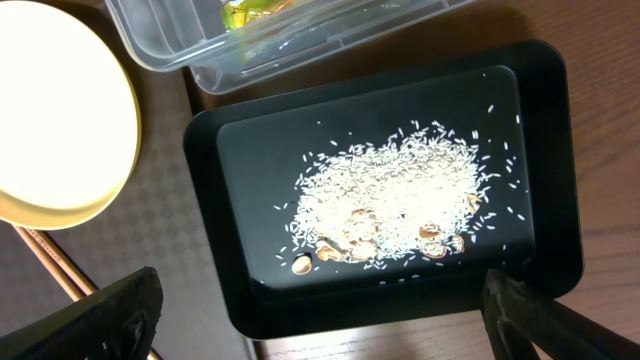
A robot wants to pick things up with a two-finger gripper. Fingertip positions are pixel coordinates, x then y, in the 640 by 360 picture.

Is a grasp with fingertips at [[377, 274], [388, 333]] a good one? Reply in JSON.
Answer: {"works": true}

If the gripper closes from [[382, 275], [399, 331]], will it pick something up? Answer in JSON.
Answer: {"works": true}

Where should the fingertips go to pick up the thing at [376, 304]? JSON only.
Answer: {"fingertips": [[355, 112], [360, 53]]}

